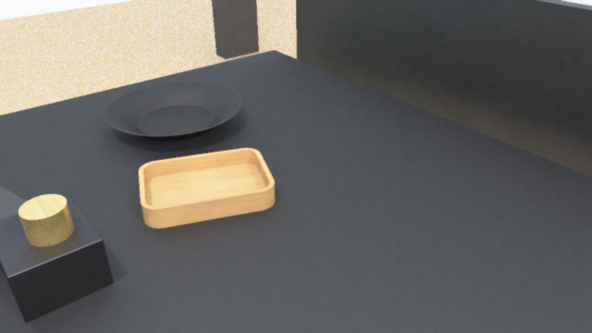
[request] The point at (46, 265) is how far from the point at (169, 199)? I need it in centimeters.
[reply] 14
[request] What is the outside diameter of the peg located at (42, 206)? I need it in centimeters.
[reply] 3
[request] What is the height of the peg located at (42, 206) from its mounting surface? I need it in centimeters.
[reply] 2
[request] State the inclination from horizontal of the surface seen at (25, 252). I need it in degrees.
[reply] 0
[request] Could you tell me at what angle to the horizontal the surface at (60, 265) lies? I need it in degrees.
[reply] 90
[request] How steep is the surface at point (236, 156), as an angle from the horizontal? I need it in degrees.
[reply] 89
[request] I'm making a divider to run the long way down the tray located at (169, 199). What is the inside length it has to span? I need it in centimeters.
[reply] 11
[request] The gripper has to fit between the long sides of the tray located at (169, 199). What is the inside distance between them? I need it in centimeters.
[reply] 8
